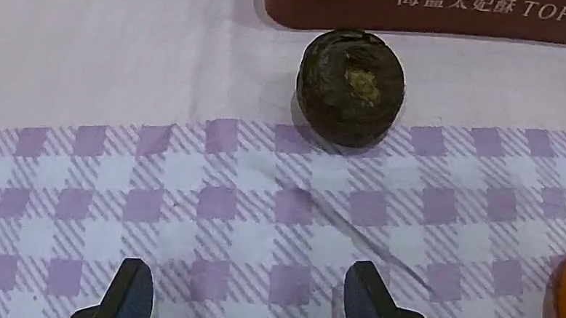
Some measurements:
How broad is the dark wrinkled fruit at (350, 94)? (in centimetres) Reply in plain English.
Something like 4 cm.

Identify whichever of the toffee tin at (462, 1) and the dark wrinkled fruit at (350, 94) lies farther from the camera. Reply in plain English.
It would be the toffee tin.

